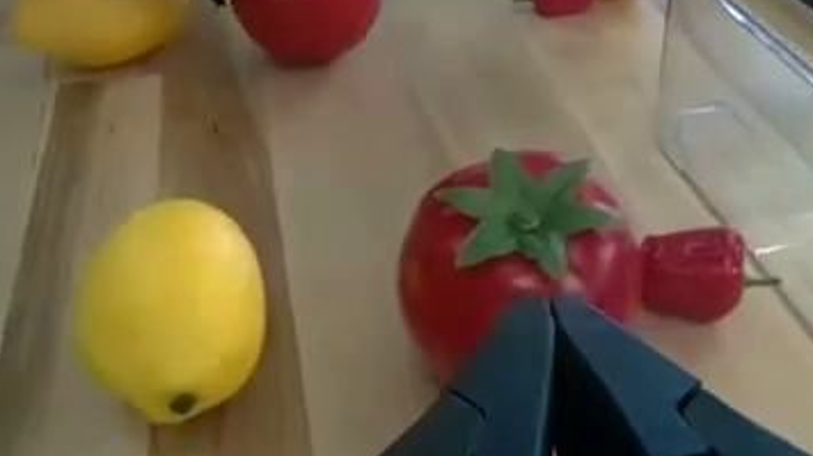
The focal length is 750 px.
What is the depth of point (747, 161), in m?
0.325
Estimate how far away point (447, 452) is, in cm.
6.2
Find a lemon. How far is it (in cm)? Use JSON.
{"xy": [172, 301], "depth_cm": 19.4}
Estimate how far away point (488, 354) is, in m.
0.083
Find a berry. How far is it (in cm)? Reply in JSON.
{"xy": [692, 271], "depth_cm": 24.3}
